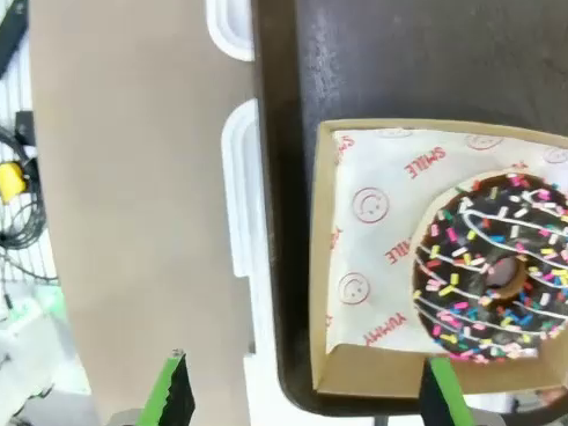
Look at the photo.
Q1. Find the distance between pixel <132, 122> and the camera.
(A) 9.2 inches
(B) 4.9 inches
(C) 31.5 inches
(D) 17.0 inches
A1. (D) 17.0 inches

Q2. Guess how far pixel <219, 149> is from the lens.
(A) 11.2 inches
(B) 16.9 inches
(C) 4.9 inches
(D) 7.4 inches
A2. (B) 16.9 inches

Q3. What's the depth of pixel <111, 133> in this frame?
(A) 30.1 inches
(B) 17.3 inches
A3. (B) 17.3 inches

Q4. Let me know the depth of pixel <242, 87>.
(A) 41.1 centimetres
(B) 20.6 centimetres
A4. (A) 41.1 centimetres

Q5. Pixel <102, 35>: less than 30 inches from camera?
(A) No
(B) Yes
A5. (B) Yes

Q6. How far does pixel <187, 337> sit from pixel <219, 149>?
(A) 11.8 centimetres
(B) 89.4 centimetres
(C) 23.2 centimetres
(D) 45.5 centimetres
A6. (C) 23.2 centimetres

